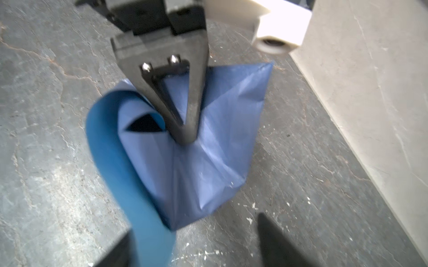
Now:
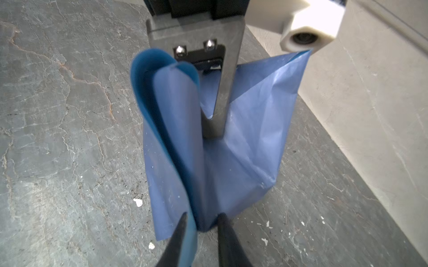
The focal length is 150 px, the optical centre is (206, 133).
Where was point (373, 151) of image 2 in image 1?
[373, 132]
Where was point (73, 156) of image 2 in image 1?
[73, 152]
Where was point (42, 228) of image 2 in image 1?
[55, 214]
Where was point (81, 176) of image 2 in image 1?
[82, 170]
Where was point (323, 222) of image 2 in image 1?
[308, 202]
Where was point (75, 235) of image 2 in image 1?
[82, 219]
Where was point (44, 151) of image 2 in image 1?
[47, 149]
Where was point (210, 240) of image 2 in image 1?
[199, 221]
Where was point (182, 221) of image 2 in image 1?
on the gripper
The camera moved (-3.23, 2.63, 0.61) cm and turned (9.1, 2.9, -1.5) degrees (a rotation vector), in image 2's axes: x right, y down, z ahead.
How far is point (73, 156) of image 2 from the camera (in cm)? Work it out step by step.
Same point in image 1: (73, 152)
Lens distortion: small
Without the rotation = (73, 152) rotated by (-9.1, -2.9, 1.5) degrees = (53, 175)
Shift in x = 53 − 73 = -20 px
Pixels from centre = 53 − 206 = -153 px
Depth = (focal length × move right − pixels from centre × move ahead) ÷ shift = (150 × (-3.23) − (-153) × 0.61) ÷ (-20) = (-484.5 − (-93.33)) ÷ (-20) = -391.17 ÷ (-20) = 19.6 cm
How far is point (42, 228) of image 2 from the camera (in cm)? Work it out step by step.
Same point in image 1: (55, 214)
Lens distortion: small, but non-square pixels can throw off triangulation
Depth by eye ≈ 16.0 cm
